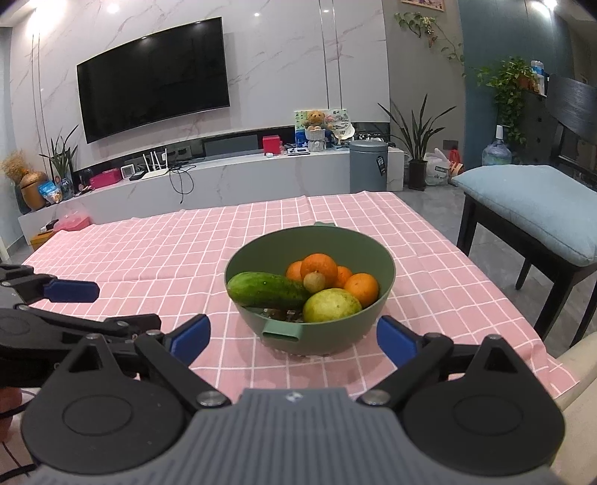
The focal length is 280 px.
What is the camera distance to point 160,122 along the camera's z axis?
175.6 centimetres

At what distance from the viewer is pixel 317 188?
1.884 meters

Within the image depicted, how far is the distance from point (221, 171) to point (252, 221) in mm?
1284

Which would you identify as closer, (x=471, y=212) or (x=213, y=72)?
(x=471, y=212)

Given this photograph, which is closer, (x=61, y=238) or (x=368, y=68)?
(x=61, y=238)

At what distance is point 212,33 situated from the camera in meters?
1.400

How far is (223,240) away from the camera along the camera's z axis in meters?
0.566

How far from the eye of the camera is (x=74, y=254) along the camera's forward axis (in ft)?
1.887

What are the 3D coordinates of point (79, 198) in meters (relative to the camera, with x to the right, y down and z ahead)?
(-1.724, -0.428, 1.709)

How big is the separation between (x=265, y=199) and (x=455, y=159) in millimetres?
1637

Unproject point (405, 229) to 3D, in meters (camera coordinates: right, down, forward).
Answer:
(0.227, -0.047, 0.545)

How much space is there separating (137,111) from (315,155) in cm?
135.5

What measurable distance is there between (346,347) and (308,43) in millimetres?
2057

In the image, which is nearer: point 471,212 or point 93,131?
point 471,212

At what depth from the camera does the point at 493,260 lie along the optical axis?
1082 mm

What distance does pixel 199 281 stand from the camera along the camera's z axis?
17.27 inches

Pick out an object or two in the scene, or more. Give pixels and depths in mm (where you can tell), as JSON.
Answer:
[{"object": "grey bin", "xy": [367, 166], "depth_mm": 1601}, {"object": "green cucumber", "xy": [266, 289], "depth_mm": 261}, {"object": "yellow-green round fruit", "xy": [332, 306], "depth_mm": 282}, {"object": "small brownish fruit", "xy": [314, 282], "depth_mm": 314}, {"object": "TV console", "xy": [224, 179], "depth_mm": 1793}, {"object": "green bowl", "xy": [386, 283]}]

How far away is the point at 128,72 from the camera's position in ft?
4.731
